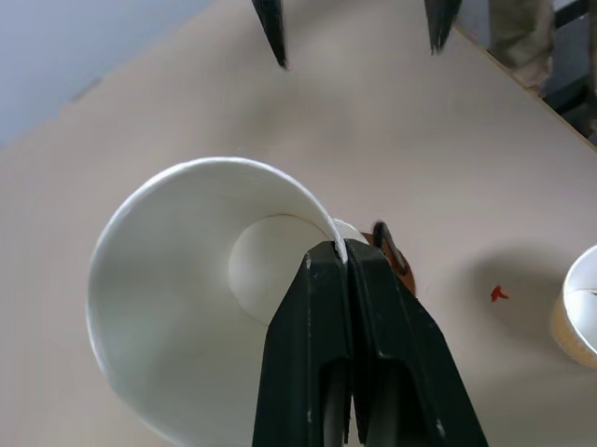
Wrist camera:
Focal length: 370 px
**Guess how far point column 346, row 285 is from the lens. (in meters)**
about 0.07 meters

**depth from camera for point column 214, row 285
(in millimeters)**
about 150 millimeters

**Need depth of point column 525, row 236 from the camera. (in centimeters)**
about 28 centimeters

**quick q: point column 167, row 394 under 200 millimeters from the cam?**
yep

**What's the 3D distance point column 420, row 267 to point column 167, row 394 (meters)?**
about 0.24 meters

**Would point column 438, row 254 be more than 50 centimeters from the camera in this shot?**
nope

